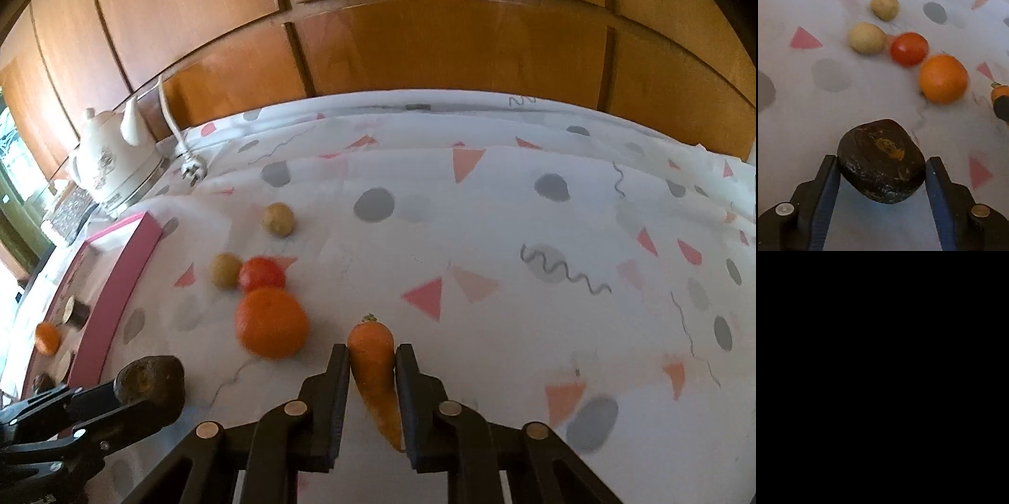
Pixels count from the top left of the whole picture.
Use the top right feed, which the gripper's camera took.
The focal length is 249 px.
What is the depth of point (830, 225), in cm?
11.7
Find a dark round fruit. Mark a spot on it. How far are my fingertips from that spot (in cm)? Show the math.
Where the fingertips would meet: at (880, 160), depth ≈ 13.1 cm
Dark round fruit: at (881, 161), depth ≈ 11.1 cm
Ahead = object depth - fingertip depth = 11.1 - 13.1 = -2.0 cm
Right of the fingertips ≈ 0.0 cm
Down from the fingertips ≈ -0.5 cm
Total distance = √(ahead² + right² + down²) = √((-2.0)² + 0.0² + (-0.5)²) = 2.1 cm
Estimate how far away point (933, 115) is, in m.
0.185
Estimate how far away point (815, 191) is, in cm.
8.7
